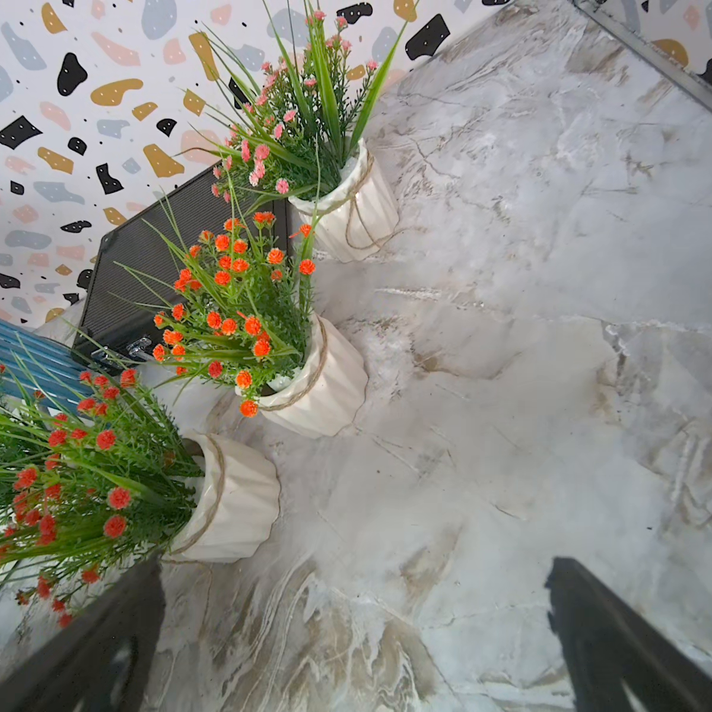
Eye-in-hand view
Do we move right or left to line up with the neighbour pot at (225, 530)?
left

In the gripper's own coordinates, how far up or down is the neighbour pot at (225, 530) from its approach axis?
down by 155 millimetres

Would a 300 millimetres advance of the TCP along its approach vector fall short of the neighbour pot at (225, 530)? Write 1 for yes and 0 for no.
0

